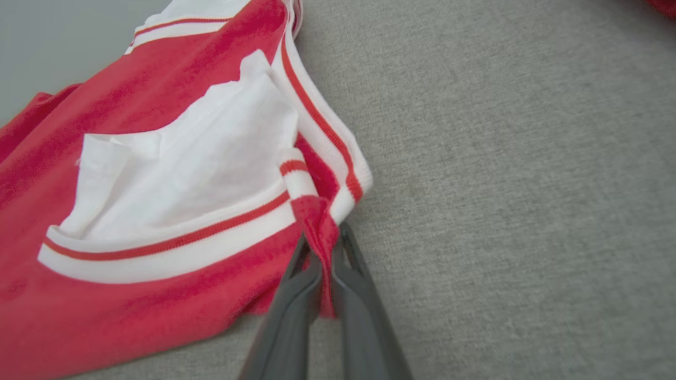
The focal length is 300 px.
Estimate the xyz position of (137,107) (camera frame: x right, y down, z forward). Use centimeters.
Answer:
(-12.3, -5.1, 17.3)

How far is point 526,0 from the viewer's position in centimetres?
14.4

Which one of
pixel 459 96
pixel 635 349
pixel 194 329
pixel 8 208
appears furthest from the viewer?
pixel 8 208

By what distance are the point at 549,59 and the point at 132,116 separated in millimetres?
215

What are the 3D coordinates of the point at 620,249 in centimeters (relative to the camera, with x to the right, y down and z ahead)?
(7.9, 1.7, 8.5)

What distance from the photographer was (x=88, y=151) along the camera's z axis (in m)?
0.14

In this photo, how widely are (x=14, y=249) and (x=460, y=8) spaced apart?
0.27 meters

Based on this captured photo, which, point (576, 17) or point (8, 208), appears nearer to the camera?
point (576, 17)

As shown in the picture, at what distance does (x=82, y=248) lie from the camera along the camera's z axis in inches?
4.57

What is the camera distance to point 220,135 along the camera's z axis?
4.23 inches

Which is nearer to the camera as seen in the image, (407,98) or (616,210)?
(616,210)

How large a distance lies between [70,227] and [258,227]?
0.10 metres

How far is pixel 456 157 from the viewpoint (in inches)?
4.37

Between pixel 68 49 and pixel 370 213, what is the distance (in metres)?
0.74

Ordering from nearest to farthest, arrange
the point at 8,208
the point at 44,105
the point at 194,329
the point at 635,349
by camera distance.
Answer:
the point at 635,349
the point at 194,329
the point at 8,208
the point at 44,105

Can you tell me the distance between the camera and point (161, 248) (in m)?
0.11

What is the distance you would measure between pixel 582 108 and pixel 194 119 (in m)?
0.17

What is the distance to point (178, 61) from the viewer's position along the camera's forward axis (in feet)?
0.62

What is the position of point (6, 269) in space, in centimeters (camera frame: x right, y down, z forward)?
(-17.2, 4.2, 14.0)

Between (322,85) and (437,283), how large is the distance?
10.6 centimetres

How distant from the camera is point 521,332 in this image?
3.25 inches

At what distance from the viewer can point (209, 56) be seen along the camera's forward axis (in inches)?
7.03
